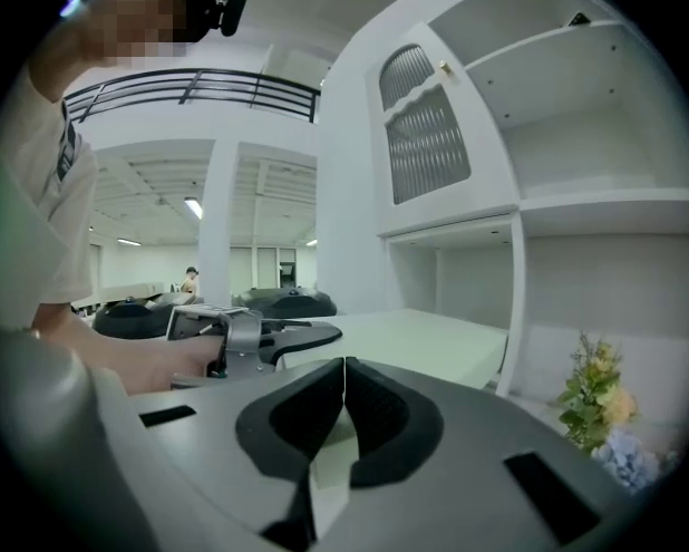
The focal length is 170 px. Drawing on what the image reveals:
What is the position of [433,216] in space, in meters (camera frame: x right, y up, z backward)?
(0.157, 0.105, -0.269)

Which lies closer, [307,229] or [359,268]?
[359,268]

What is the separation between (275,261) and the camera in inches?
171.55

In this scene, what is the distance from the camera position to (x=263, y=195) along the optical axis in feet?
7.384

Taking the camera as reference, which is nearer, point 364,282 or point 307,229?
point 364,282

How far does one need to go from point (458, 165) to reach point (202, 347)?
0.399 meters

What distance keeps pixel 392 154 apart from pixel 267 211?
321.3cm

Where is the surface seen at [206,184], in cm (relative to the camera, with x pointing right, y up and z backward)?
(-105.5, 69.5, -98.6)

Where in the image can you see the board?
(420,338)

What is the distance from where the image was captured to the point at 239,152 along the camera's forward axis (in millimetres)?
1190

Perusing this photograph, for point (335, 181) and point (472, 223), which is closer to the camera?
point (472, 223)

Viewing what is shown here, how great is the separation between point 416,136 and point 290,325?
0.416 m

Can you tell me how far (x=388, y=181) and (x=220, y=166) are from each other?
1432 millimetres

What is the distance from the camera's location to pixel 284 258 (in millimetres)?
4339

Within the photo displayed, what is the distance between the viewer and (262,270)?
417.7cm

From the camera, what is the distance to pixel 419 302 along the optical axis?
0.445m

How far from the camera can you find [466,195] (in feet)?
0.697

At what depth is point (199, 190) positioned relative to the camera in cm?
190.2
